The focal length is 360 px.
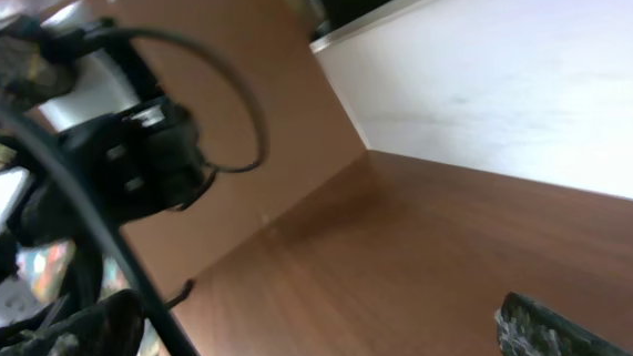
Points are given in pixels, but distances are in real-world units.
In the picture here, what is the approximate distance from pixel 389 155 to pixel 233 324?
638 mm

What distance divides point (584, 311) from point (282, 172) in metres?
0.853

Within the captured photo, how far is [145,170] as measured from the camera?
0.756 feet

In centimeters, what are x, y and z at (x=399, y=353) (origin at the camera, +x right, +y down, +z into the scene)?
(11.7, 24.6, 49.7)

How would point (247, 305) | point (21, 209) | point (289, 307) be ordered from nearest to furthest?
1. point (21, 209)
2. point (289, 307)
3. point (247, 305)

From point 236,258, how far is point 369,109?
581 millimetres

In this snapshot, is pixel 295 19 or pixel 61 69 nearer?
pixel 61 69

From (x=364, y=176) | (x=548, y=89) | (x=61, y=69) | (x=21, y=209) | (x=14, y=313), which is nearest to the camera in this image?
(x=21, y=209)

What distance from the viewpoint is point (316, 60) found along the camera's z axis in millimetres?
1122

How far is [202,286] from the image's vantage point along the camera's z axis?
1.011m

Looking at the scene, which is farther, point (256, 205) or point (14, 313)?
point (256, 205)

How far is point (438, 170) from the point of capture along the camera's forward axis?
2.839ft

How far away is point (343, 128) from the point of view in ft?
3.890

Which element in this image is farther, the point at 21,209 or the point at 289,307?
the point at 289,307

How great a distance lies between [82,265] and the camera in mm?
189

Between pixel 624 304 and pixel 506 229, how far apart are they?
203 mm

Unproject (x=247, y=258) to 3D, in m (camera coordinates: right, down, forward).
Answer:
(-0.192, 0.226, 1.007)

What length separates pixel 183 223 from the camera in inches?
41.61

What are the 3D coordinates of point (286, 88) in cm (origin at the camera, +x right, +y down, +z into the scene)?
(-9.0, -27.2, 110.0)

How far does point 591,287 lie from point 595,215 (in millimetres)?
135

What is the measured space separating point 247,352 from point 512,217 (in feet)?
1.758

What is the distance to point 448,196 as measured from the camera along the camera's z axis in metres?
0.753

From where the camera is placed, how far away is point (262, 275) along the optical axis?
88.6 centimetres
